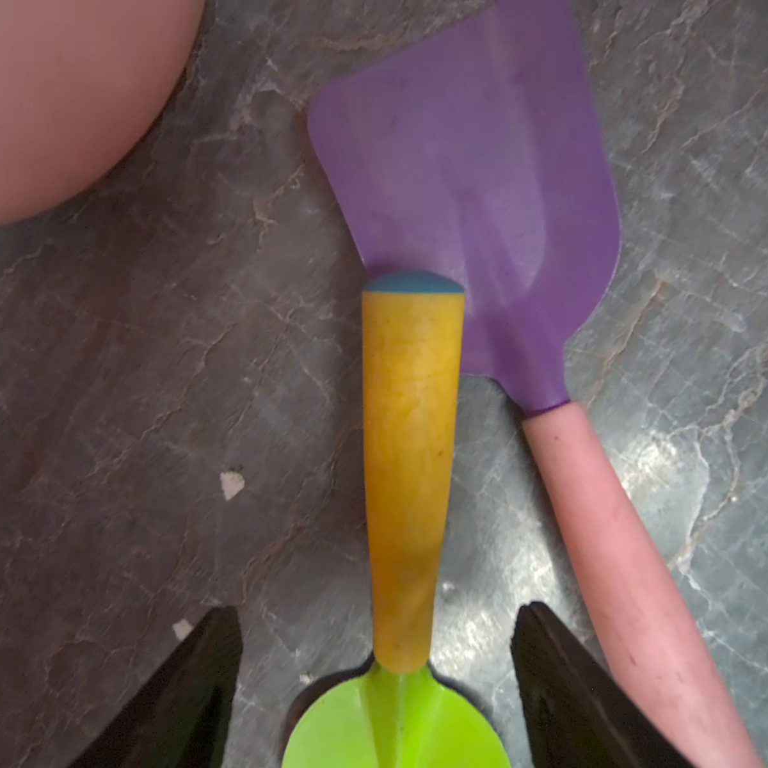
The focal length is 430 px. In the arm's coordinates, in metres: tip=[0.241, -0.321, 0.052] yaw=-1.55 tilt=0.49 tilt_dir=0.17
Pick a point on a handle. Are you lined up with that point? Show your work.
Handle: at (661, 662)
Where the gripper would land: (384, 581)
Gap right in the picture ≈ 0.068 m
Gap up in the picture ≈ -0.014 m
Picture right, in the arm's axes = (cos(yaw), sin(yaw)) = (cos(-1.55), sin(-1.55)) = (0.021, -1.000)
Picture up, in the arm's axes = (-sin(yaw), cos(yaw)) = (1.000, 0.021)
Move = gap right × picture right + gap up × picture up = 0.068 × (0.021, -1.000) + (-0.014) × (1.000, 0.021) = (-0.013, -0.068) m
New position = tip + move = (0.241, -0.321) + (-0.013, -0.068) = (0.228, -0.389) m
Length of the move = √((-0.013)² + (-0.068)²) = 0.069 m
Lined up (within 0.02 m)? 0.069 ≥ 0.02, so no
